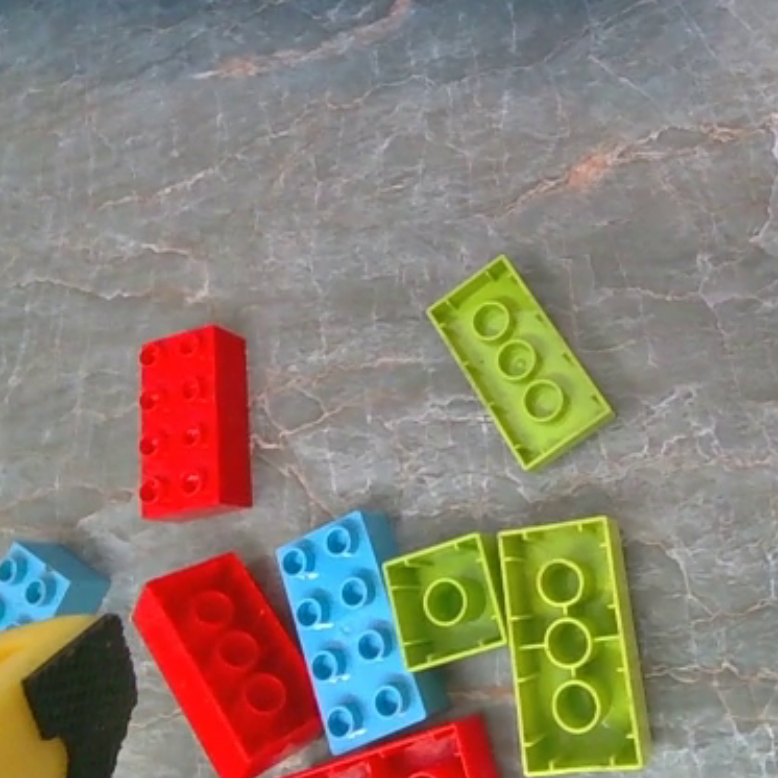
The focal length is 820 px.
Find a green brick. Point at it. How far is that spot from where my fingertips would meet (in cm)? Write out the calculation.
Where the fingertips would meet: at (508, 654), depth: about 9.3 cm
Green brick: at (443, 585), depth: about 23.6 cm
Ahead = object depth - fingertip depth = 23.6 - 9.3 = 14.3 cm
Right of the fingertips: about -1.8 cm
Down from the fingertips: about 3.4 cm
Straight-line distance = sqrt(ahead^2 + right^2 + down^2) = sqrt(14.3^2 + (-1.8)^2 + 3.4^2) = 14.8 cm
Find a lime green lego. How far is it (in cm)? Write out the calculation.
Pixel: (526, 376)
Edge pixels: (476, 392), (560, 334)
Size in pixels = sqrt((560 - 476)^2 + (392 - 334)^2) = 102 px
Actual size: about 3.3 cm
Depth = focal length * actual size / size in pixels = 820 * 3.3 / 102 = 26.5 cm
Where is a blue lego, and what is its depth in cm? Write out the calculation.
Pixel: (368, 697)
Edge pixels: (323, 527), (391, 733)
Size in pixels = sqrt((391 - 323)^2 + (733 - 527)^2) = 217 px
Actual size: about 6.2 cm
Depth = focal length * actual size / size in pixels = 820 * 6.2 / 217 = 23.4 cm
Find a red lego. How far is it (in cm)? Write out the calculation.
Pixel: (230, 662)
Edge pixels: (180, 569), (282, 756)
Size in pixels = sqrt((282 - 180)^2 + (756 - 569)^2) = 213 px
Actual size: about 6.5 cm
Depth = focal length * actual size / size in pixels = 820 * 6.5 / 213 = 25.0 cm
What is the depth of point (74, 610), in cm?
28.2
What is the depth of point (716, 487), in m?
0.239
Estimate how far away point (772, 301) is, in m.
0.248
